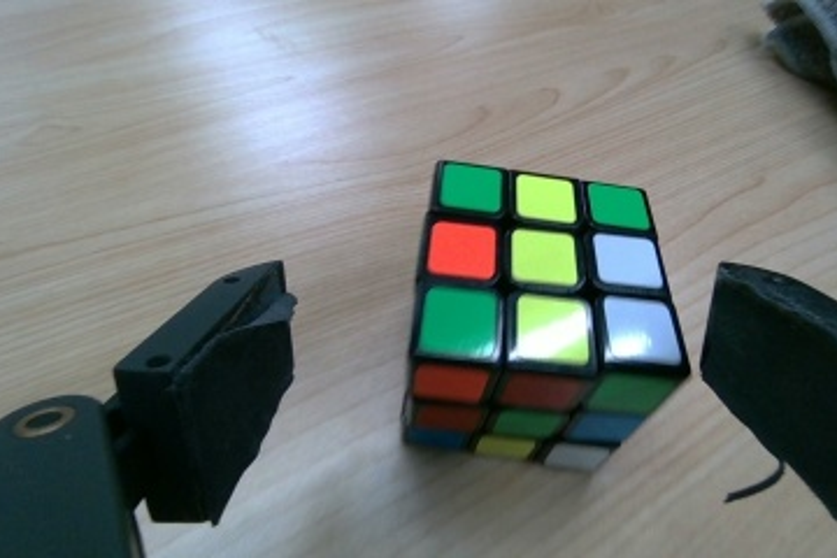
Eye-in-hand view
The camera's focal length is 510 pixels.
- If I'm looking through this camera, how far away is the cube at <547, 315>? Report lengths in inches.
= 4.3
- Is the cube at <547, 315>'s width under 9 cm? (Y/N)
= Y.
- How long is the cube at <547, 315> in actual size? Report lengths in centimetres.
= 7.6
